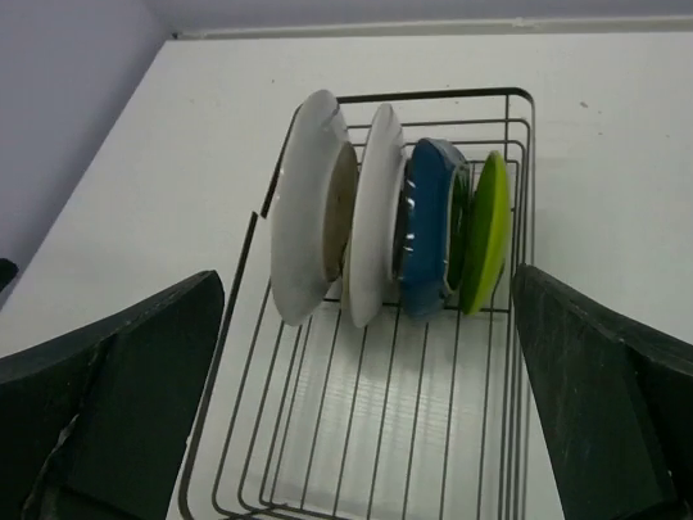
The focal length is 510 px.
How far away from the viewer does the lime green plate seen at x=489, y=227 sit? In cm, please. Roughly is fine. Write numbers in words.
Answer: Thirty-nine centimetres.
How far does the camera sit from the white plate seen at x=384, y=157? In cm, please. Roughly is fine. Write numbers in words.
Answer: Thirty-eight centimetres.
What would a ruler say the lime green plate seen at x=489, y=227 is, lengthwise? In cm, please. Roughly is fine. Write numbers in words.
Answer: Thirteen centimetres.
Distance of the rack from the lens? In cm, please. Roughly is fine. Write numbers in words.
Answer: Forty-seven centimetres.
